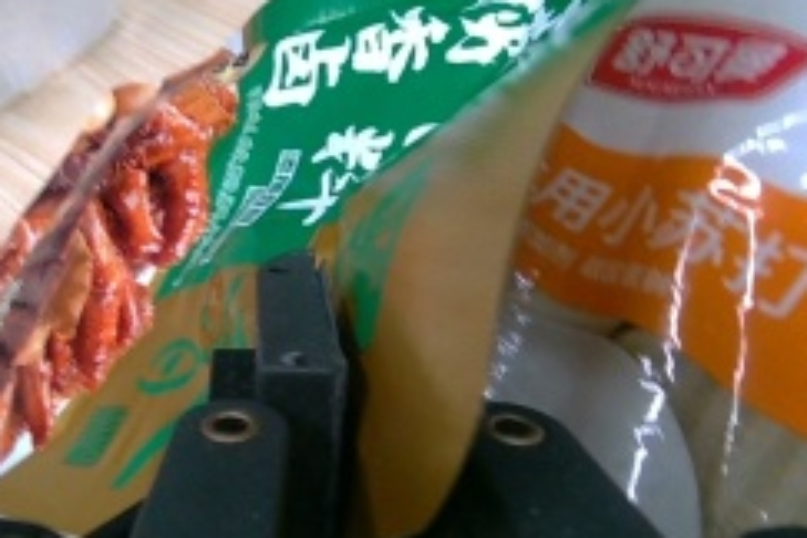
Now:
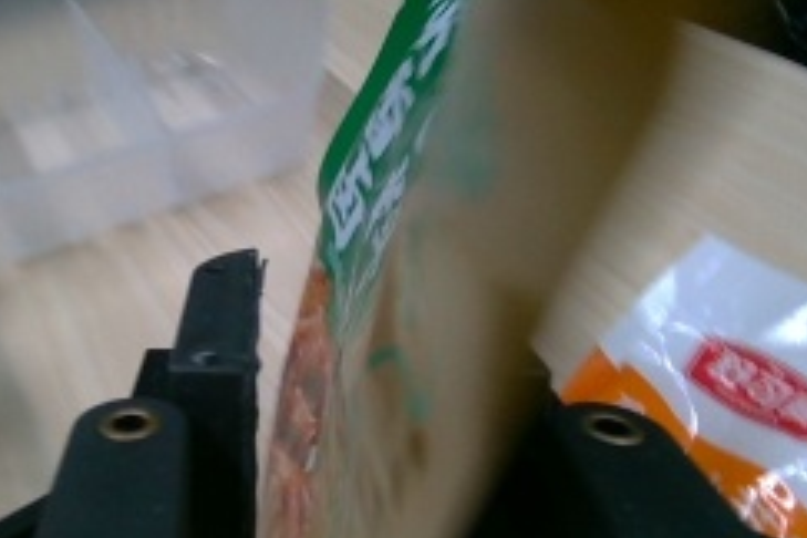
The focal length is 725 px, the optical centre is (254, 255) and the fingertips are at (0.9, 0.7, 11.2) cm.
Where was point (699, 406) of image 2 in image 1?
[611, 116]
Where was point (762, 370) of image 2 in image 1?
[683, 35]
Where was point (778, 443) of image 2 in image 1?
[722, 117]
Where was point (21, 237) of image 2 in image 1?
out of view
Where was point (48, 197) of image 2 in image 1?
out of view
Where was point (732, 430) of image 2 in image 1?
[659, 126]
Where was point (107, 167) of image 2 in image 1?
out of view
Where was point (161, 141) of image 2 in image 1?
out of view
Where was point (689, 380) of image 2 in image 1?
[593, 87]
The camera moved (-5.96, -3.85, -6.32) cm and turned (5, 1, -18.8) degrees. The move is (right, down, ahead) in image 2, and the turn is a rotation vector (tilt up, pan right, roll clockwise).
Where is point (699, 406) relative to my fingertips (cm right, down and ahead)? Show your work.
Match in image 1: (611, 116)
Lens distortion: small
Without the rotation = (611, 116) rotated by (-5, -1, 18.8) degrees = (609, 298)
Shift in y = 298 - 406 = -108 px
Pixels from centre = 298 - 255 = 43 px
Depth = (focal length * move down - pixels from centre * move ahead) / shift = (725 * (-3.85) - 43 * (-6.32)) / (-108) = (-2791.25 - (-271.76)) / (-108) = -2519.49 / (-108) = 23.3 cm
Right of the camera = (x - centre x) * depth / focal length = (699 - 254) * 23.3 / 725 = 14.3 cm
Down from the camera = (y - centre y) * depth / focal length = (406 - 255) * 23.3 / 725 = 4.9 cm
Offset = (right, down, depth) - fingertips = (14.3, 4.9, 23.3) - (0.9, 0.7, 11.2) = (13.4, 4.2, 12.1) cm
Between the fingers? no
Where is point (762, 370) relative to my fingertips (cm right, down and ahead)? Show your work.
Match in image 1: (683, 35)
Lens distortion: small
Without the rotation = (683, 35) rotated by (-5, -1, 18.8) degrees = (697, 246)
Shift in y = 246 - 370 = -124 px
Pixels from centre = 246 - 255 = -9 px
Depth = (focal length * move down - pixels from centre * move ahead) / shift = (725 * (-3.85) - (-9) * (-6.32)) / (-124) = (-2791.25 - 56.88) / (-124) = -2848.13 / (-124) = 23.0 cm
Right of the camera ≈ 16.3 cm
Down from the camera ≈ 3.7 cm
Offset = (right, down, depth) - fingertips = (16.3, 3.7, 23.0) - (0.9, 0.7, 11.2) = (15.4, 3.0, 11.8) cm
Between the fingers? no
